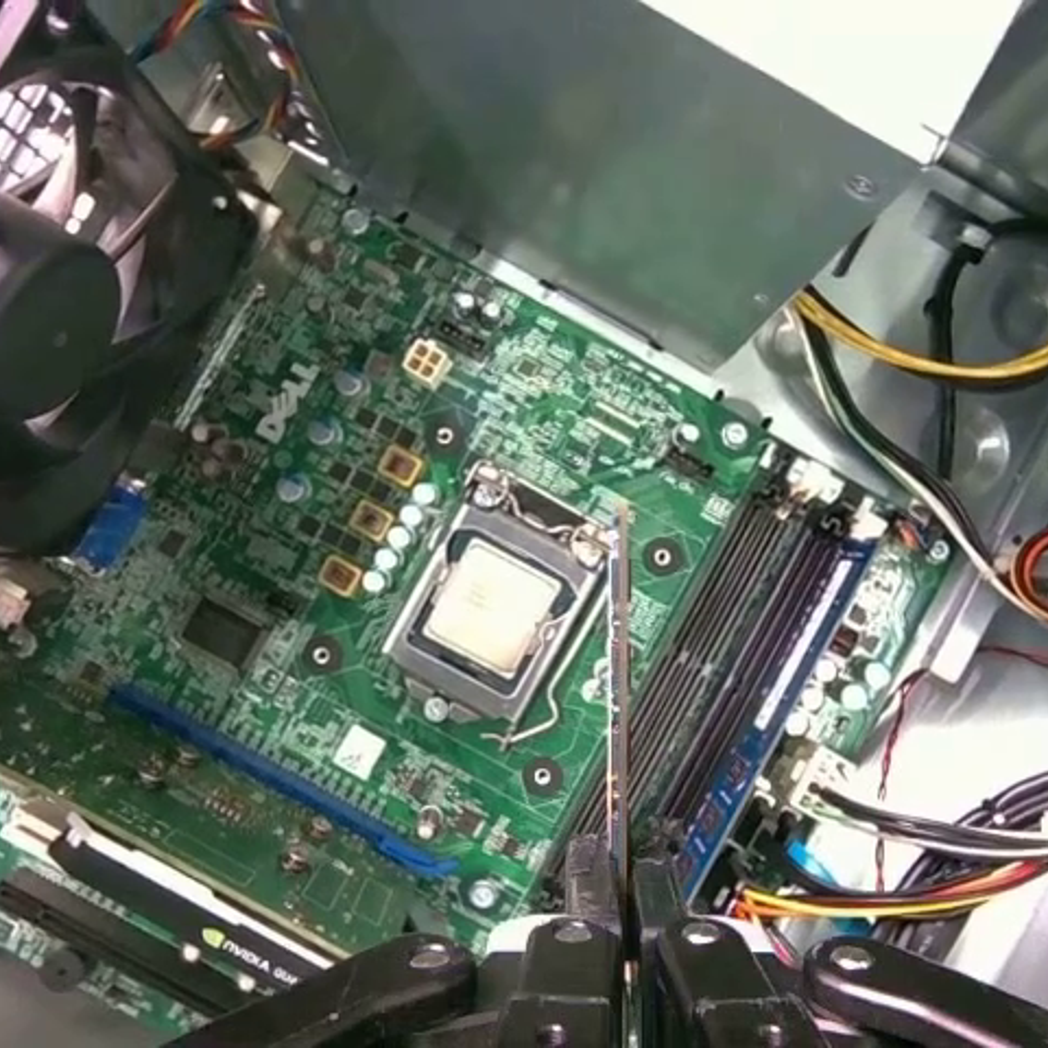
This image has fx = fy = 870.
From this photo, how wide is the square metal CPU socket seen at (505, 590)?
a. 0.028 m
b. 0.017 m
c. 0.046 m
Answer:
c
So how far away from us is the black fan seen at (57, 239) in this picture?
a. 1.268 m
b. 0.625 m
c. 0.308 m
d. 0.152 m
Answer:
d
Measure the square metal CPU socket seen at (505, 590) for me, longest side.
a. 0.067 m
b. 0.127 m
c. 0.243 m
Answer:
a
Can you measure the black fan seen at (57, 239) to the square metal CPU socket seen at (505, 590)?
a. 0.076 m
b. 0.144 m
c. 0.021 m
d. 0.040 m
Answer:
b
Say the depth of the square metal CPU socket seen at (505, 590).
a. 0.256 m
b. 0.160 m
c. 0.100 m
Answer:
a
